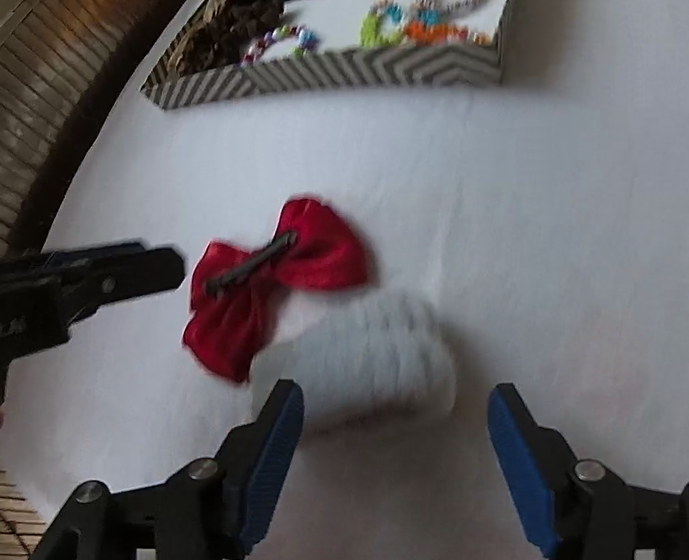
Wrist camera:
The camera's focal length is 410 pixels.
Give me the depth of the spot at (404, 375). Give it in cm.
12.9cm.
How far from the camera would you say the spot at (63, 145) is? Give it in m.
Around 0.476m.
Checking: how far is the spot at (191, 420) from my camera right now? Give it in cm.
The camera is 20.8cm from the spot at (191, 420).
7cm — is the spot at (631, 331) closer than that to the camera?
No.
